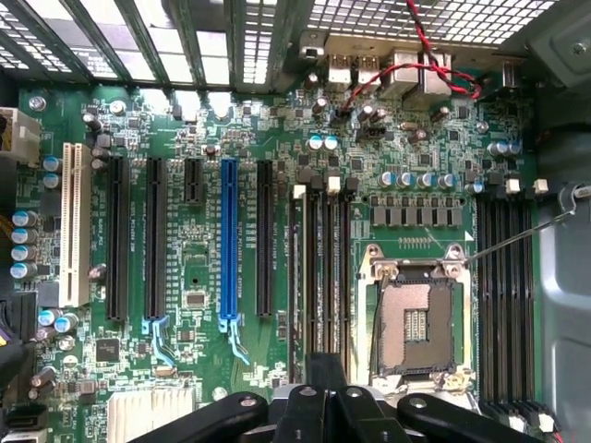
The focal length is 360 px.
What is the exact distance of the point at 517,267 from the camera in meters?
0.236

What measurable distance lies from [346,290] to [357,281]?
0.035 ft

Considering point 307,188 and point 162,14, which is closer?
point 162,14

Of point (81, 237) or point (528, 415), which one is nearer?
point (81, 237)

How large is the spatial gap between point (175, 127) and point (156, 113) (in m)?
0.014

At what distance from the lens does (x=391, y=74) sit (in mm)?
207

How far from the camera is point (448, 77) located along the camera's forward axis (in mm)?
208

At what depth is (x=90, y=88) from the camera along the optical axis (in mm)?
205

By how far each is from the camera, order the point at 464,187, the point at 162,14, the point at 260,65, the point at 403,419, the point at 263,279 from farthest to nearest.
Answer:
the point at 464,187 > the point at 263,279 > the point at 260,65 > the point at 162,14 > the point at 403,419

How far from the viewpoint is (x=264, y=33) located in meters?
0.155

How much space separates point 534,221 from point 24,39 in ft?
0.999

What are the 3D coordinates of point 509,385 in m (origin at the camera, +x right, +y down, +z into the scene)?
(0.140, 0.104, 0.234)

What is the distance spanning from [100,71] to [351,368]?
0.222m

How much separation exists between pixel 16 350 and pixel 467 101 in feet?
0.919

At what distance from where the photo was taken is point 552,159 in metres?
0.234

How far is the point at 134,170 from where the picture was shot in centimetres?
20.7

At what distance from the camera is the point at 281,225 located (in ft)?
0.717

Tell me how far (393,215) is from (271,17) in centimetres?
13.0

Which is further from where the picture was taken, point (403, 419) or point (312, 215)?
point (312, 215)

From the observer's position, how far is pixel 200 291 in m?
0.210

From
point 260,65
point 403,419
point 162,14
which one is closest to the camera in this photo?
point 403,419

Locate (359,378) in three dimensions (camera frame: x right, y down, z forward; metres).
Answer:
(0.040, 0.093, 0.221)

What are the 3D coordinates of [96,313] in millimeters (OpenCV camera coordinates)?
(-111, 49, 201)
